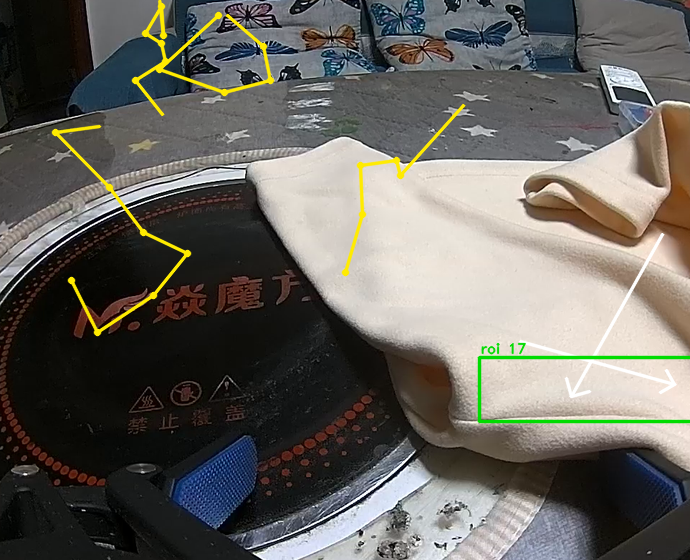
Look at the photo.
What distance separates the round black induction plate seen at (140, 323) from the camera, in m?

0.219

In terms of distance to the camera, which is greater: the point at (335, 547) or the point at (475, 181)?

point at (475, 181)

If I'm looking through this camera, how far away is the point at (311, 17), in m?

1.690

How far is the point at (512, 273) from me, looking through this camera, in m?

0.211

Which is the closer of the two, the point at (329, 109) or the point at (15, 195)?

point at (15, 195)

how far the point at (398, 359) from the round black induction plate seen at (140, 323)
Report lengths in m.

0.116

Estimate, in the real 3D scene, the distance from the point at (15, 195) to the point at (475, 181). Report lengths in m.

0.326

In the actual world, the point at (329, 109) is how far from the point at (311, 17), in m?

1.488

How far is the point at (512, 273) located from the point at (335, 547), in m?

0.132

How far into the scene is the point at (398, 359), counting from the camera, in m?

0.172

